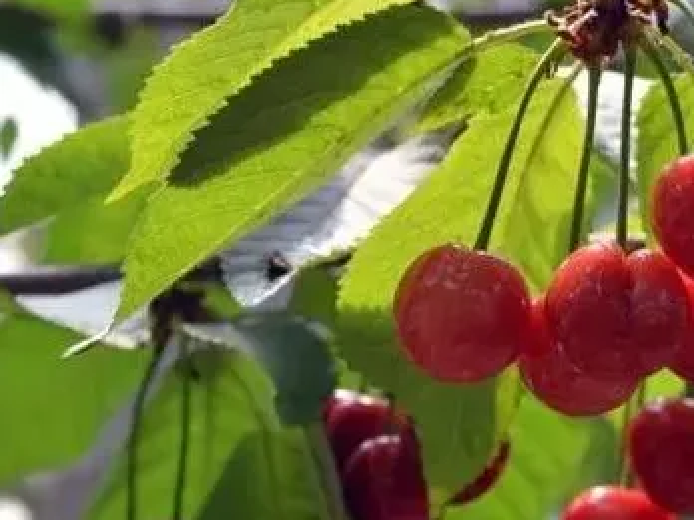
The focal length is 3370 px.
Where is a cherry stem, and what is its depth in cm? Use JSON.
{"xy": [513, 142], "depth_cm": 52.4}
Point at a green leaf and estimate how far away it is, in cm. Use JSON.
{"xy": [455, 222], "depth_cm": 54.9}
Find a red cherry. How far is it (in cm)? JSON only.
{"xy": [461, 313], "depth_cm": 50.0}
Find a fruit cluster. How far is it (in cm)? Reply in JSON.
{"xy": [613, 299], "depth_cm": 49.0}
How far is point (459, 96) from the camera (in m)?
0.54
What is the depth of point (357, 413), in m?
0.61
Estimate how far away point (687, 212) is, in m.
0.49
